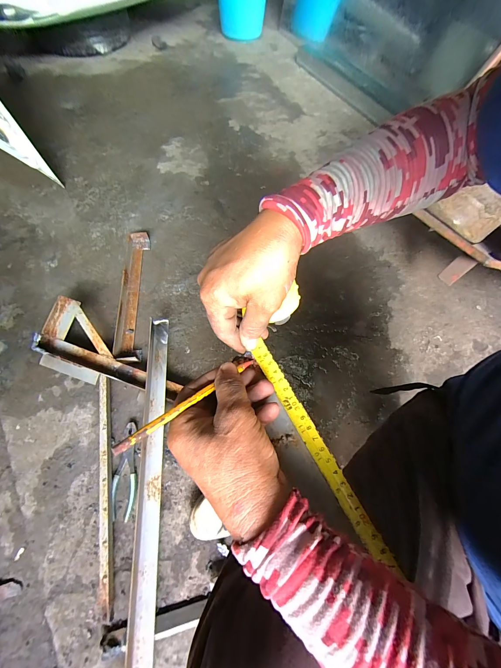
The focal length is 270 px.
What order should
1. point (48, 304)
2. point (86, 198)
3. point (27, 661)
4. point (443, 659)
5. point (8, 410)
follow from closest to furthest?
point (443, 659), point (27, 661), point (8, 410), point (48, 304), point (86, 198)

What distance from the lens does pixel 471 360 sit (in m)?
0.79

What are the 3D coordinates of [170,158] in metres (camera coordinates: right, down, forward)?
(-0.366, -0.801, 1.228)

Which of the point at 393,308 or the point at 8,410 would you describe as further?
the point at 393,308

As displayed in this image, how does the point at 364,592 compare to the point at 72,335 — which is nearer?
the point at 364,592

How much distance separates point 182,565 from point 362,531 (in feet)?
1.74

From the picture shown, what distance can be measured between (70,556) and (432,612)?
27.43 inches

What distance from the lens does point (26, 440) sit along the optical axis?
25.80 inches

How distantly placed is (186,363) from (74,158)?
3.929 feet

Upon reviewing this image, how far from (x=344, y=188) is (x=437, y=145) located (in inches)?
3.61

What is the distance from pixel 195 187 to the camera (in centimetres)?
113.4

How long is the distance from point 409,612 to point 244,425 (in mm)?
128

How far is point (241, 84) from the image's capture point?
62.43 inches

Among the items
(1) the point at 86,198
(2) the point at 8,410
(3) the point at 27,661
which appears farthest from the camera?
(1) the point at 86,198

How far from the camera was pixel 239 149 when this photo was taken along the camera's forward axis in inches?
48.43

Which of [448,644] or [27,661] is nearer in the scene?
[448,644]

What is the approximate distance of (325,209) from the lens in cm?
21.5

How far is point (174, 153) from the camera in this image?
4.102ft

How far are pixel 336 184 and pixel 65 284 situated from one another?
0.94m

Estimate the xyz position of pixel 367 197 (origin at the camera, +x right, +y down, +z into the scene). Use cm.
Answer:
(10.0, -11.7, 23.1)

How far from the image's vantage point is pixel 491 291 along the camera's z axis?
2.998ft

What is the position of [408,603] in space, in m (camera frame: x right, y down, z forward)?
(0.085, 0.145, 0.144)

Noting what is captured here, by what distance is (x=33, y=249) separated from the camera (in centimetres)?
94.5
